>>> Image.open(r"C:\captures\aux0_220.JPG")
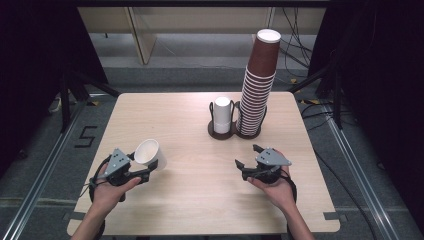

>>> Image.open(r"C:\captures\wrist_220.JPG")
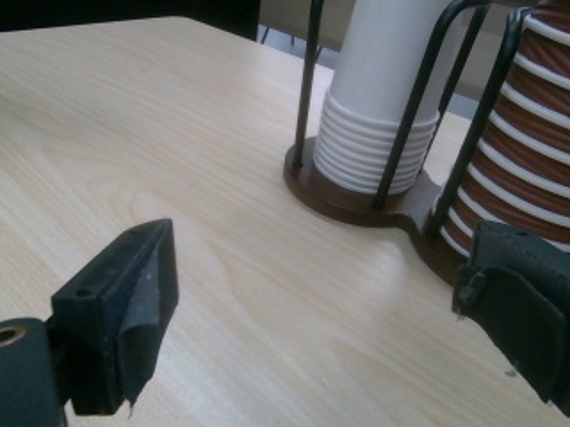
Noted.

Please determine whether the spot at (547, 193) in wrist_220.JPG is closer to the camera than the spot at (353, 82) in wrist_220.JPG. yes
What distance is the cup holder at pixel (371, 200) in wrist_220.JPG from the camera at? The depth is 25.2 centimeters.
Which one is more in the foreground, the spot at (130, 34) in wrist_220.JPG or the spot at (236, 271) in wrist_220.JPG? The closer one is the spot at (236, 271) in wrist_220.JPG.
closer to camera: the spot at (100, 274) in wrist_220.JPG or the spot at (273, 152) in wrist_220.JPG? It looks like the spot at (100, 274) in wrist_220.JPG is nearer.
